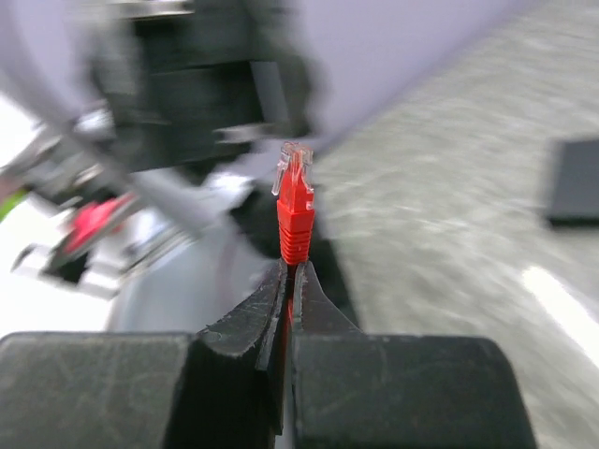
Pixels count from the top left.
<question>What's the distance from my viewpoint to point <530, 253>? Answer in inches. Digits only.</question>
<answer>14.3</answer>
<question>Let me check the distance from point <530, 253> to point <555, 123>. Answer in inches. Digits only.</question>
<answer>7.2</answer>
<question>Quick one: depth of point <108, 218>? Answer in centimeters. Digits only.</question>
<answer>128.8</answer>
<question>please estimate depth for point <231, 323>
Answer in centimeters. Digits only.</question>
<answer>8.4</answer>
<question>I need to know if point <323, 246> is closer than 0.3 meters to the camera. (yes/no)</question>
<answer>No.</answer>
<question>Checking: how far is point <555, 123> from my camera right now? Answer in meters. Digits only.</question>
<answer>0.437</answer>
